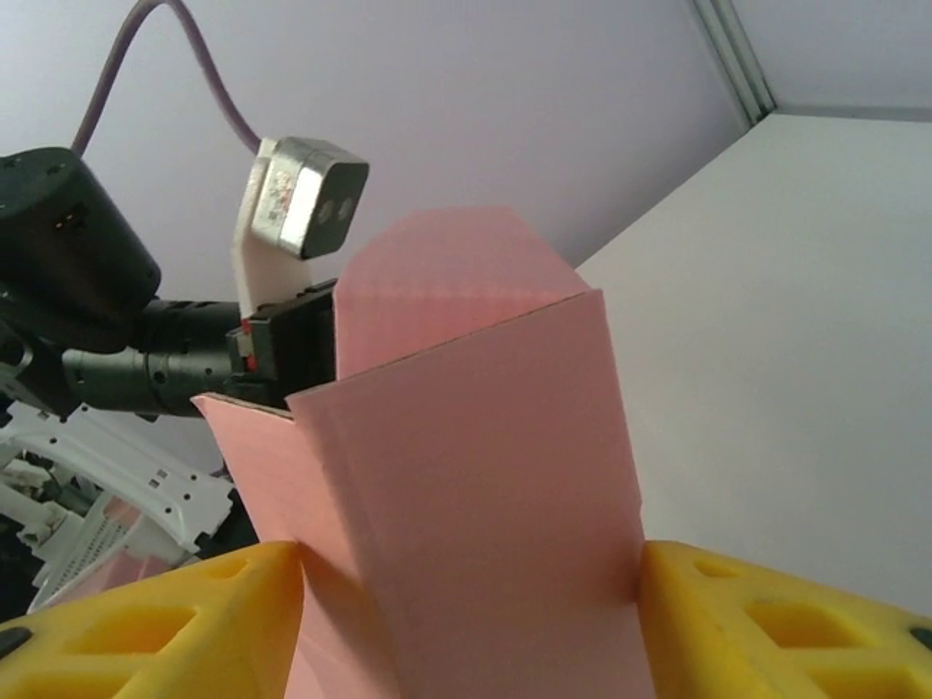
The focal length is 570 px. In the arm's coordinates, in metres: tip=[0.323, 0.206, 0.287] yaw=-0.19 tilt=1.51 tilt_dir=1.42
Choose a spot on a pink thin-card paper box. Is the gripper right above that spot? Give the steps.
Pink thin-card paper box: at (455, 484)
Going straight down, the gripper lands at: (474, 564)
Offset right in the image ~ 0.011 m, after correcting for the viewing angle (in raw pixels, the point is left of the landing spot)
Offset up in the image ~ -0.002 m
Image right, in the arm's axes = (cos(yaw), sin(yaw)) = (cos(-0.19), sin(-0.19)) = (0.982, -0.189)
Image up, in the arm's axes = (-sin(yaw), cos(yaw)) = (0.189, 0.982)
Move = offset right * image right + offset up * image up = 0.011 * (0.982, -0.189) + (-0.002) * (0.189, 0.982) = (0.010, -0.004) m
Target = tip + move = (0.323, 0.206) + (0.010, -0.004) = (0.333, 0.202) m
Distance to move = sqrt(0.010**2 + (-0.004)**2) = 0.011 m
Lined up (within 0.02 m)? 0.011 < 0.02, so yes
